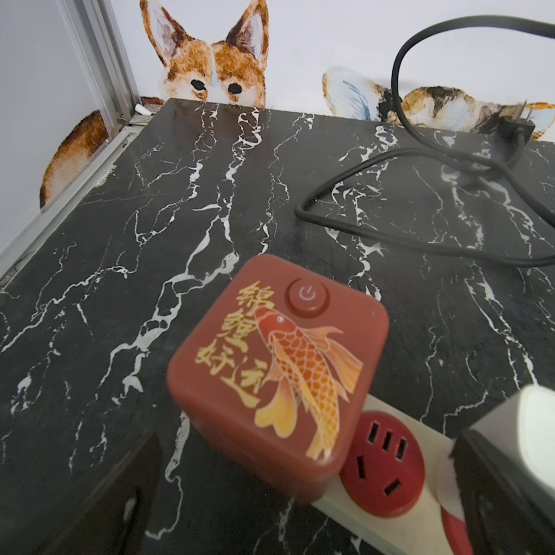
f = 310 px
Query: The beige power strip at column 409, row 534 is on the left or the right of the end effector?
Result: Right, no doubt.
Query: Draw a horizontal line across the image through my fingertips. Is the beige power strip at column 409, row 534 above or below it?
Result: The beige power strip at column 409, row 534 appears below the fingertips in the image.
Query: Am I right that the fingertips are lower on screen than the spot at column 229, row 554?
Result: No.
